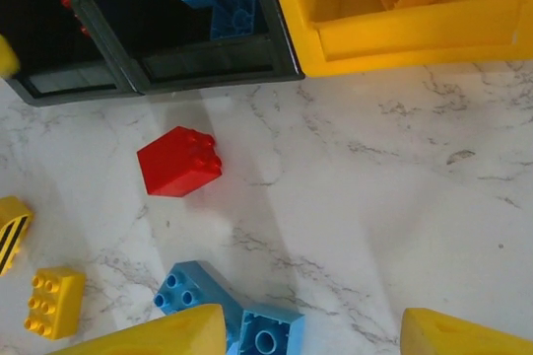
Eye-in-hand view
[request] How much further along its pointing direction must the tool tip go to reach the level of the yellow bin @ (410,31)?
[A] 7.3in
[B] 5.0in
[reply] [B] 5.0in
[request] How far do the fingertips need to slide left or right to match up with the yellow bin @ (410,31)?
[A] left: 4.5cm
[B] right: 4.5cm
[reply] [B] right: 4.5cm
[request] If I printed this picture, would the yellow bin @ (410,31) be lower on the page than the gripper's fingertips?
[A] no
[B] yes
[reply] [A] no
